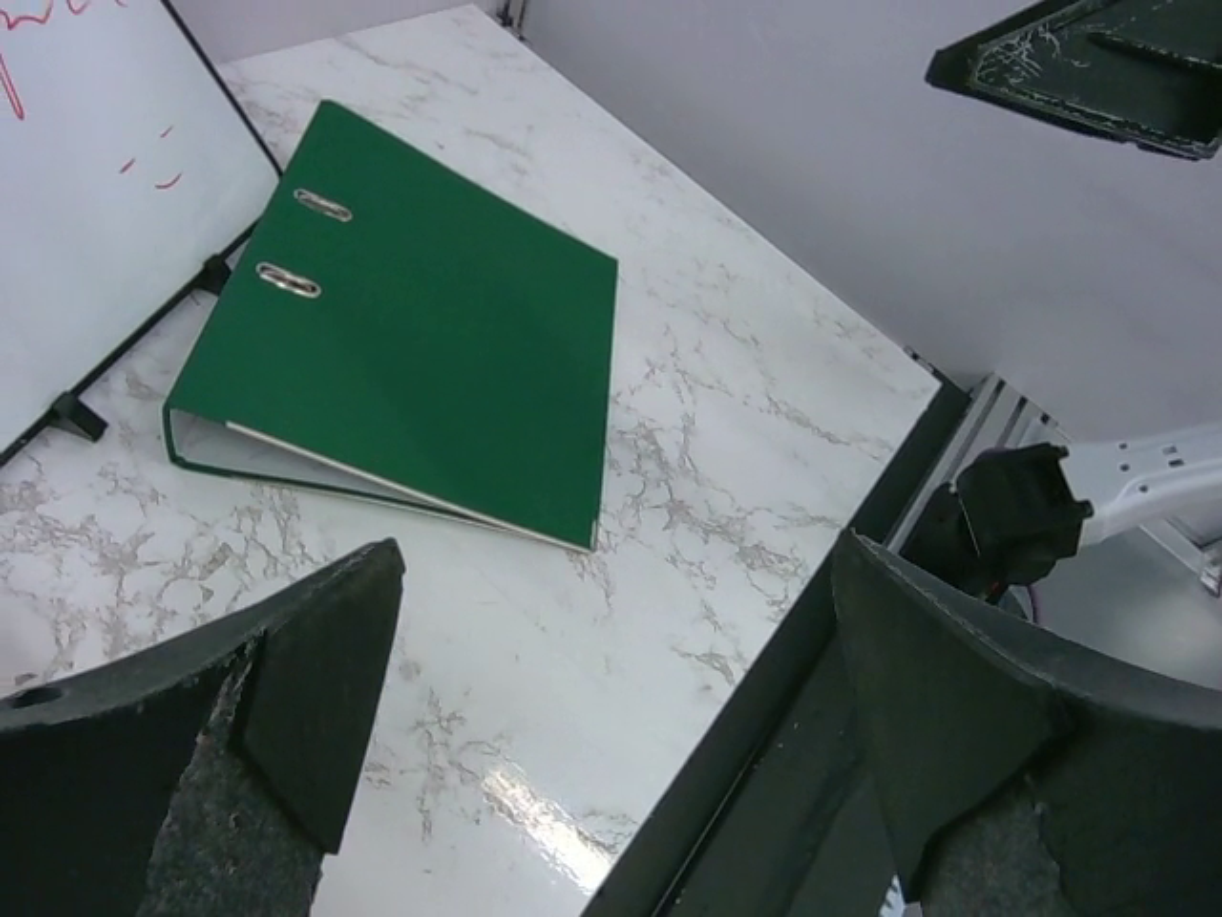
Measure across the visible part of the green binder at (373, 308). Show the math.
Physical size: about 29.2 cm
Edges: (230, 279), (609, 358)
Size in the image = sqrt((609 - 230)^2 + (358 - 279)^2) = 387 px
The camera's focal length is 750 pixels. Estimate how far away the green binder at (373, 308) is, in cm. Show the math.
Distance from the camera = focal length * physical size / size in the image = 750 * 29.2 / 387 = 56.6 cm
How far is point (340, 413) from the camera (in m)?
0.474
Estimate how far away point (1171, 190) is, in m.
0.650
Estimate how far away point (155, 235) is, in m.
0.495
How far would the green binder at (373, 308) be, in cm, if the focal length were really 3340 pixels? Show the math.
Distance from the camera = focal length * physical size / size in the image = 3340 * 29.2 / 387 = 252.0 cm
